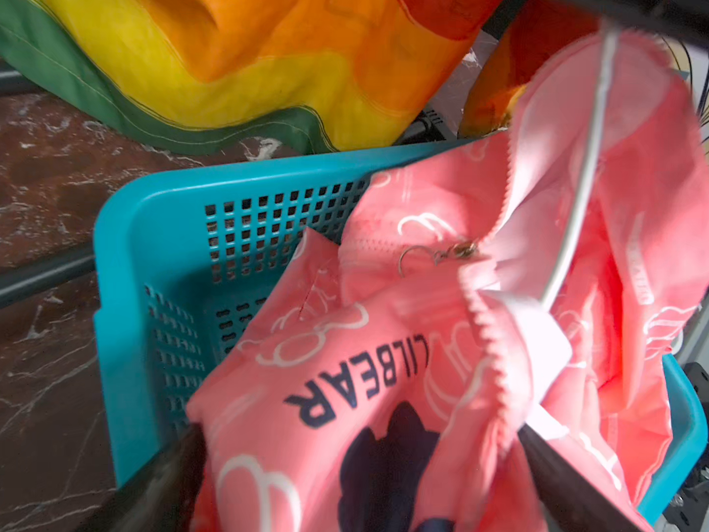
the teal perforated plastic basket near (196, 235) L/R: Left
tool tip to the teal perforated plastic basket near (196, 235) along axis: 122 millimetres
